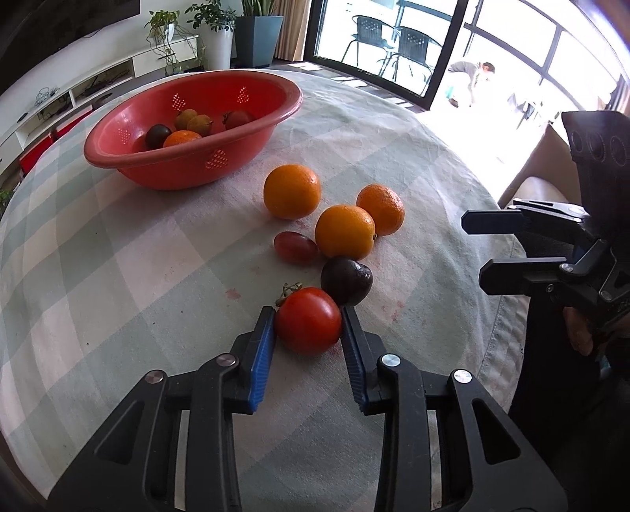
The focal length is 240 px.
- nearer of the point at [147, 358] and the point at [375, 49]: the point at [147, 358]
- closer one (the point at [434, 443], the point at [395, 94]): the point at [434, 443]
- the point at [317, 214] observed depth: 181 mm
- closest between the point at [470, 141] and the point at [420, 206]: the point at [420, 206]
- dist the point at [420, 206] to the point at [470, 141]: 2104 mm
